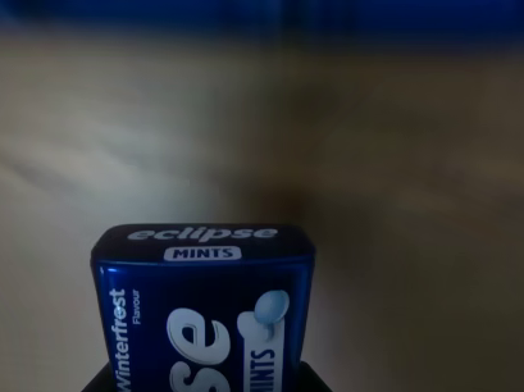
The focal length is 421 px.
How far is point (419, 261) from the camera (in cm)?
17.8
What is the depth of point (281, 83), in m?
0.167
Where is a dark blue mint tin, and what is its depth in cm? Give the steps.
Location: (199, 339)
Edges: (108, 342), (301, 342)
Apparent size = 301 - 108 = 193 px
True size ≈ 3.4 cm
Depth = focal length × true size / apparent size = 421 × 3.4 / 193 = 7.4 cm
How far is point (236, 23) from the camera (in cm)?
16.2
